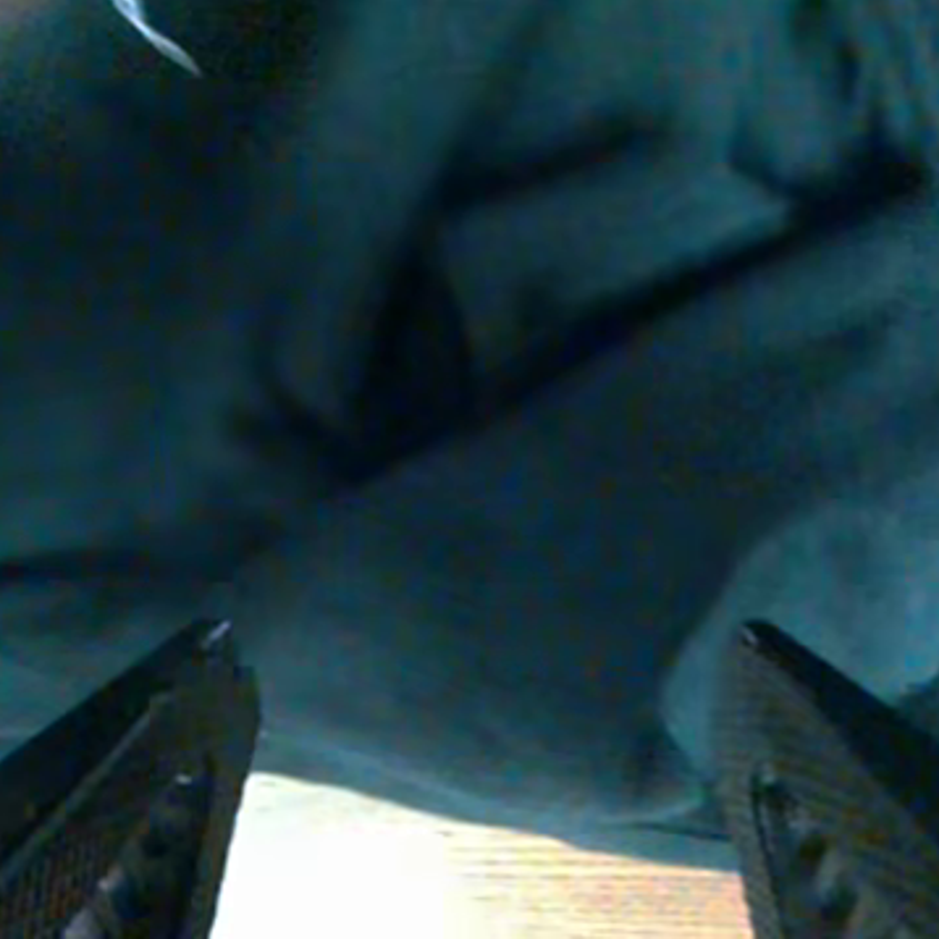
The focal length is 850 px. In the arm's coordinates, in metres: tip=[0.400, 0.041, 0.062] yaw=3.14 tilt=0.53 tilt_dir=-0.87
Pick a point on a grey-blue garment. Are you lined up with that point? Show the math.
Grey-blue garment: at (499, 339)
Where the gripper would land: (599, 647)
Error right in the image ≈ -0.017 m
Error up in the image ≈ 0.055 m
Image right, in the arm's axes = (cos(yaw), sin(yaw)) = (cos(3.14), sin(3.14)) = (-1.000, 0.002)
Image up, in the arm's axes = (-sin(yaw), cos(yaw)) = (-0.002, -1.000)
Move = error right × image right + error up × image up = -0.017 × (-1.000, 0.002) + 0.055 × (-0.002, -1.000) = (0.017, -0.055) m
Goal = tip + move = (0.400, 0.041) + (0.017, -0.055) = (0.417, -0.014) m
Distance to move = √(0.017² + (-0.055)²) = 0.058 m
Lined up (within 0.02 m)? 0.058 ≥ 0.02, so no
